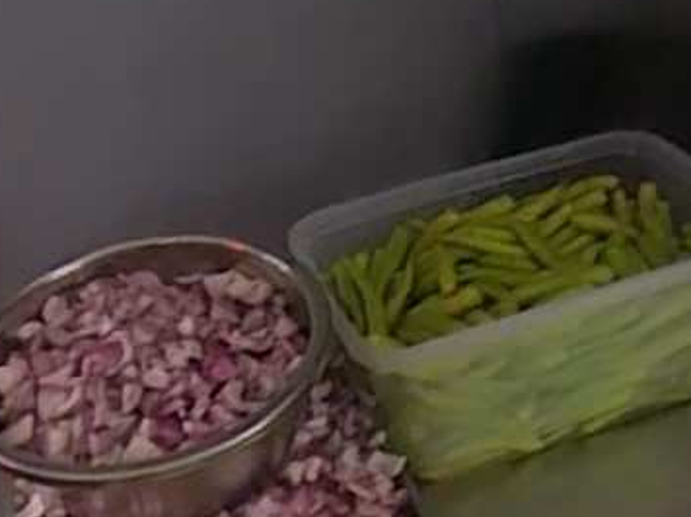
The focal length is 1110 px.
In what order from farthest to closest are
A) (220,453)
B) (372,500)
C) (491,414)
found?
(491,414) → (372,500) → (220,453)

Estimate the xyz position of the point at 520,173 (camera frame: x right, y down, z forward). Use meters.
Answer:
(0.156, -0.075, 0.991)

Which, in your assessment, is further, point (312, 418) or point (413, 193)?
point (413, 193)

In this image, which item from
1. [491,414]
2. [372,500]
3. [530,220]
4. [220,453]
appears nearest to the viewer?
[220,453]

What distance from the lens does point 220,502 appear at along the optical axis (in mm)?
733

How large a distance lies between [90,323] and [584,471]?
1.334 ft

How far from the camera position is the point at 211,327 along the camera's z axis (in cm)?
77.8

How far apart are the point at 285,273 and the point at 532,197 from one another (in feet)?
0.93

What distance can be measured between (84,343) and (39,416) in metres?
0.07

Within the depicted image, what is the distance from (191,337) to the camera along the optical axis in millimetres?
770

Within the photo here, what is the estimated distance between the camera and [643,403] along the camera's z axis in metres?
0.88

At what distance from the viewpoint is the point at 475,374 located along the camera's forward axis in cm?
80.5

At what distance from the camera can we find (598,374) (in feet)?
2.80

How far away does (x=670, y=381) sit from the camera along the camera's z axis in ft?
2.87

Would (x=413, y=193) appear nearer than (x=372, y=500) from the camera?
No

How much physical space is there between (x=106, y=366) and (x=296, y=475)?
14.8 centimetres

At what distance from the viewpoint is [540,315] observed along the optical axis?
797mm

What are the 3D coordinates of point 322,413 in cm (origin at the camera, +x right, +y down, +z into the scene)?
(-1.8, 11.8, 84.2)

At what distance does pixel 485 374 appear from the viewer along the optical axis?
32.12 inches

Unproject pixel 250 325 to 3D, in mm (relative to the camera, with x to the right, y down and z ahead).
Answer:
(-67, 48, 785)

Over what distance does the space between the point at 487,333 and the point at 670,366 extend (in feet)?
0.58

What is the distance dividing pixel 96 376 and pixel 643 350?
0.41 m
